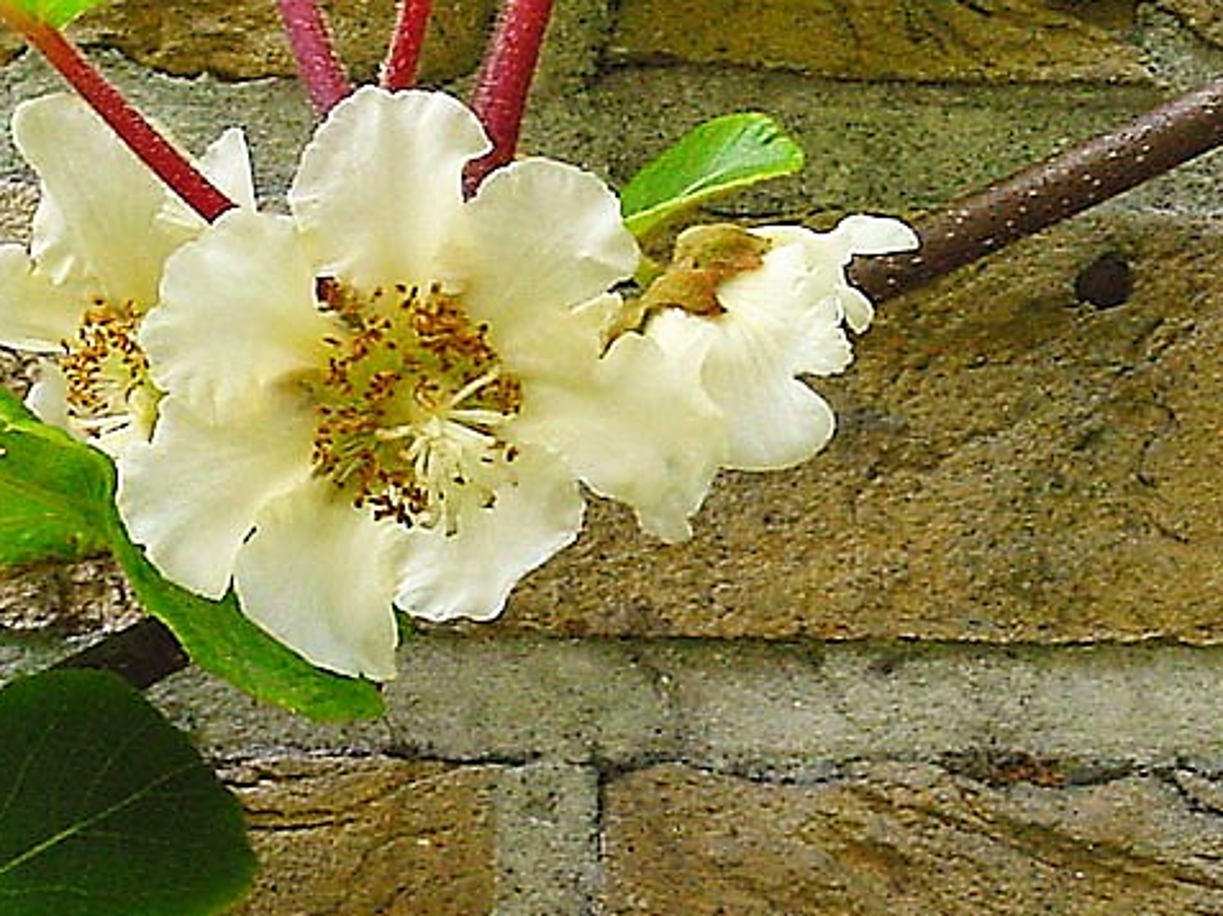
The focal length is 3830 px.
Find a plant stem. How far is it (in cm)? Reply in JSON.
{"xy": [1170, 134], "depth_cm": 45.6}
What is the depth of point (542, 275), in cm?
39.5
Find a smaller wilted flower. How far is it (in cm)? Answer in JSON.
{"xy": [83, 268], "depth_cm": 42.4}
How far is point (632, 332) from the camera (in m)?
0.40
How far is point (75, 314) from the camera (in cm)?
42.7
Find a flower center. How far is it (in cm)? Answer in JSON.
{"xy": [411, 404], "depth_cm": 40.0}
